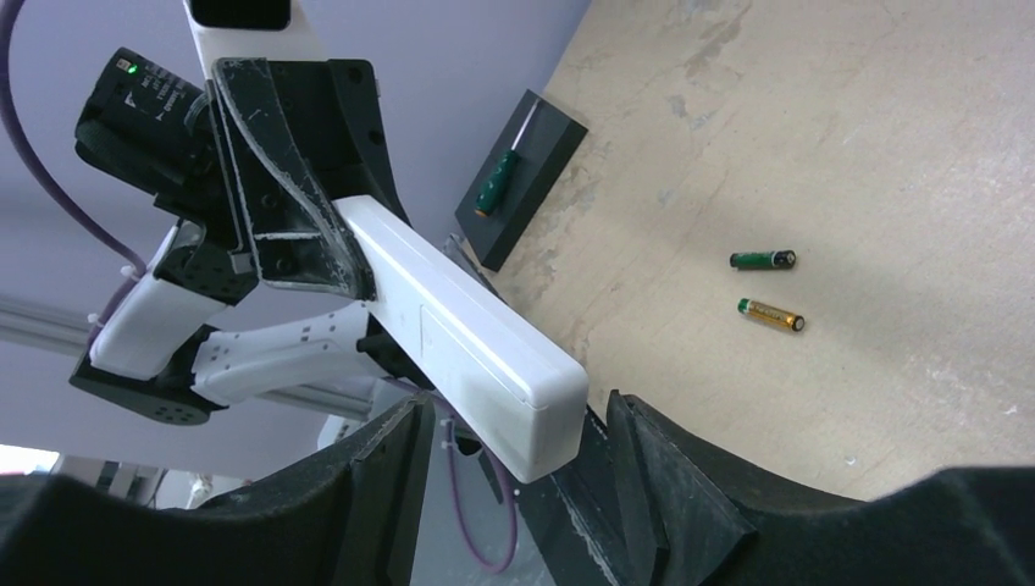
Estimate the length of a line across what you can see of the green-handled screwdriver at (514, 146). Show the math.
True size ≈ 16.5 cm
Opposite edges: (480, 215), (538, 99)
Size in pixels = sqrt((538 - 480)^2 + (215 - 99)^2) = 130 px
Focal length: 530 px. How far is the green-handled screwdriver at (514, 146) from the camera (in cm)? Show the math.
Depth = focal length * true size / size in pixels = 530 * 16.5 / 130 = 67.3 cm
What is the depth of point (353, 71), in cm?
24.9
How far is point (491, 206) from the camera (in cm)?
63.6
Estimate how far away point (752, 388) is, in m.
0.330
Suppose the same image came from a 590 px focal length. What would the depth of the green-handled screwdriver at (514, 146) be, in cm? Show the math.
Depth = focal length * true size / size in pixels = 590 * 16.5 / 130 = 74.9 cm
